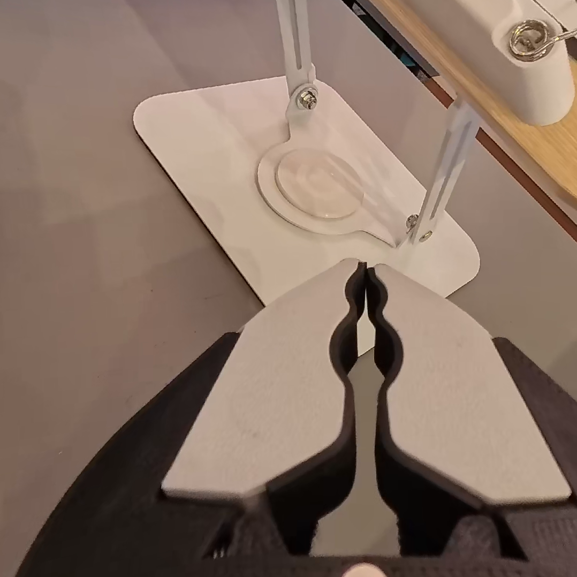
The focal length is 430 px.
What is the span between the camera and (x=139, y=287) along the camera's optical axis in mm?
244

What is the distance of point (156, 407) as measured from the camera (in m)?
0.08

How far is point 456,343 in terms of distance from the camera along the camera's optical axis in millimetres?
89

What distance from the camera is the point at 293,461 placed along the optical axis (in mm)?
70

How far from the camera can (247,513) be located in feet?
0.21

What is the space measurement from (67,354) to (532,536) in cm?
21.2

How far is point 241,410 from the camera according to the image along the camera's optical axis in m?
0.08

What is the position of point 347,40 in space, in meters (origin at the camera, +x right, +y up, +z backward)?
(0.062, 0.245, -0.424)

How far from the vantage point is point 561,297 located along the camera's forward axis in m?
0.30

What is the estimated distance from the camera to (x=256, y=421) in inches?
3.07

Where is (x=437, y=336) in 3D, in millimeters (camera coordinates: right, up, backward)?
(34, -11, -92)

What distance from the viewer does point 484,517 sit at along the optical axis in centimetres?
5.7

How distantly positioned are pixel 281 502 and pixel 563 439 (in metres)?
0.05

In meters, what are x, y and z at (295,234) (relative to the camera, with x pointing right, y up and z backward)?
(0.007, 0.034, -0.279)
